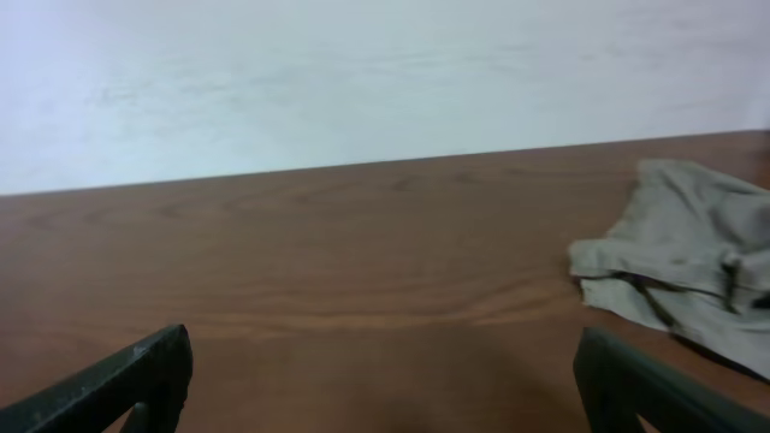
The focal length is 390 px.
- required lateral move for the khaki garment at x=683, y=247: Right.
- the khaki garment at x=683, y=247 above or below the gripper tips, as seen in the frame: Above.
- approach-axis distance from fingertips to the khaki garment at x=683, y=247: 0.185 metres.
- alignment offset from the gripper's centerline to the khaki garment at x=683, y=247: Right 0.227 metres, down 0.072 metres.
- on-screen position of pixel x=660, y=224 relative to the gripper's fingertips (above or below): Above.
